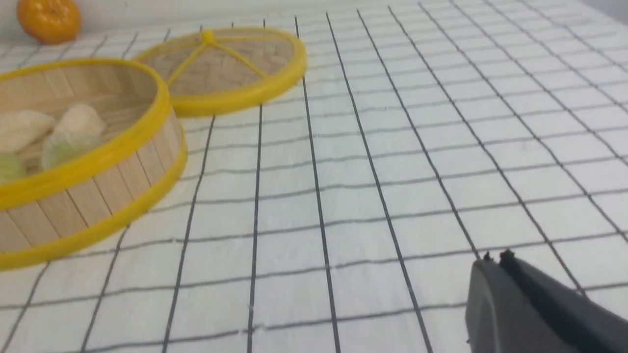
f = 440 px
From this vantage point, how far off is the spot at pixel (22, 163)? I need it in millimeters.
353 millimeters from the camera.
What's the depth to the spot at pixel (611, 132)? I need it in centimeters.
It's roughly 37.3 centimeters from the lens.
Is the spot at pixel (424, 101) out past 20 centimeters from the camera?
Yes
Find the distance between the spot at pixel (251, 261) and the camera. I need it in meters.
It's roughly 0.295 meters from the lens.
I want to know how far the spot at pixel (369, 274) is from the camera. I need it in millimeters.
Around 278 millimeters.
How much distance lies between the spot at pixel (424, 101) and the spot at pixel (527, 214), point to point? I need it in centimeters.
About 17.3 centimeters.
